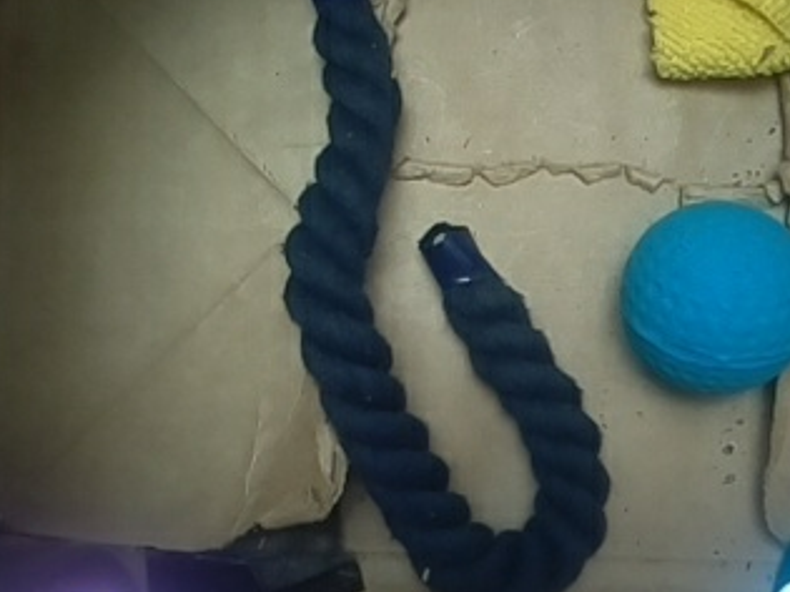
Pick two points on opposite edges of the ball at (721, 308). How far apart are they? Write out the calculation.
Actual span ≈ 4.1 cm
Edges: (721, 201), (721, 395)
Span in pixels = 395 - 201 = 194 px
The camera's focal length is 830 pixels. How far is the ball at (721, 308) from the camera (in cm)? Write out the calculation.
Depth = focal length · actual span / span in pixels = 830 · 4.1 / 194 = 17.5 cm
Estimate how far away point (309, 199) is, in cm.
19.6
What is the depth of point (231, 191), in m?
0.210
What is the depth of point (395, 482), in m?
0.187
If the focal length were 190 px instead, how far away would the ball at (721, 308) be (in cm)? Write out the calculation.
Depth = focal length · actual span / span in pixels = 190 · 4.1 / 194 = 4.0 cm
